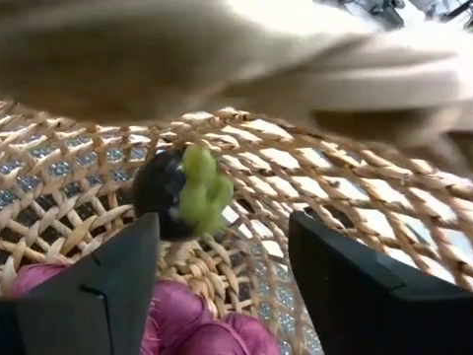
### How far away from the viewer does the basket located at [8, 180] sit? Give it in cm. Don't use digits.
twenty centimetres

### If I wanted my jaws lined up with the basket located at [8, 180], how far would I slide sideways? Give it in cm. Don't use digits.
left thirteen centimetres

